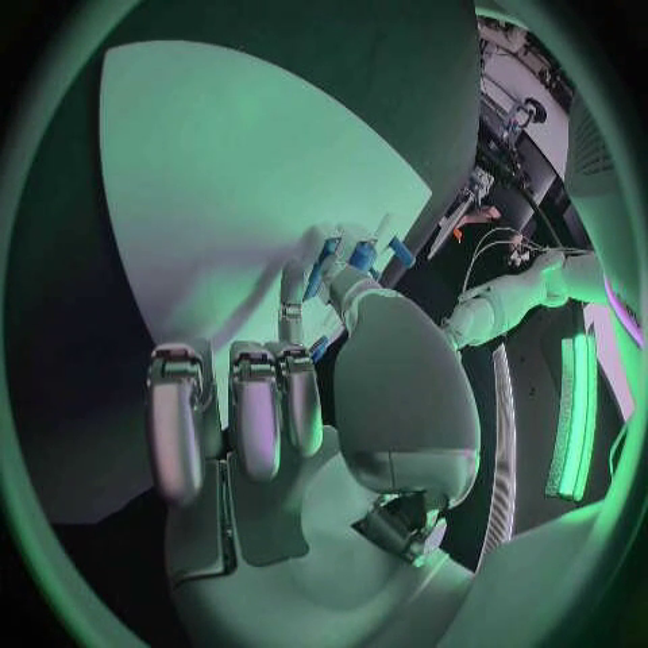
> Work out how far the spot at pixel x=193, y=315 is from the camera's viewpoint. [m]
about 0.094 meters
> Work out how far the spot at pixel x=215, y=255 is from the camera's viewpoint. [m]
about 0.082 meters
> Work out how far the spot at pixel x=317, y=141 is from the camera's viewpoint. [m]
about 0.077 meters
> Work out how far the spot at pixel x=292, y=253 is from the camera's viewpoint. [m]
about 0.125 meters
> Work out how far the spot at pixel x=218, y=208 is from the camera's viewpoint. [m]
about 0.068 meters
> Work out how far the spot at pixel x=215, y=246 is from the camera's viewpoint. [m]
about 0.079 meters
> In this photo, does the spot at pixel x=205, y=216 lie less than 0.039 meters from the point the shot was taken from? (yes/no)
no
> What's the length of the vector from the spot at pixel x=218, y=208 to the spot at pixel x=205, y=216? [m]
about 0.006 meters
